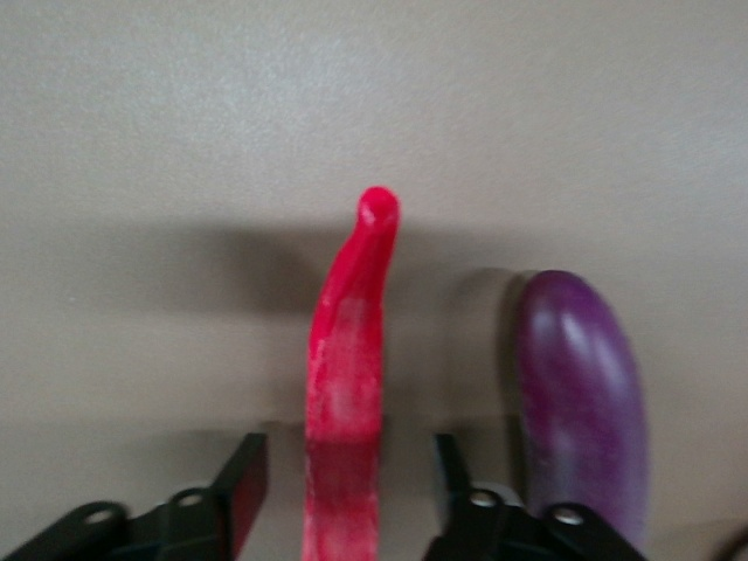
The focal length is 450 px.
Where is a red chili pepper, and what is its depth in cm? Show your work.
Position in the image: (347, 374)
Endpoints: (307, 371), (383, 376)
Size in pixels = sqrt((383 - 307)^2 + (376 - 371)^2) = 76 px
Actual size ≈ 2.3 cm
Depth = focal length * actual size / size in pixels = 450 * 2.3 / 76 = 13.6 cm
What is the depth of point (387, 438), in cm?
16.7
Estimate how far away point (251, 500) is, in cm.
14.2
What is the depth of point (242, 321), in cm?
14.9
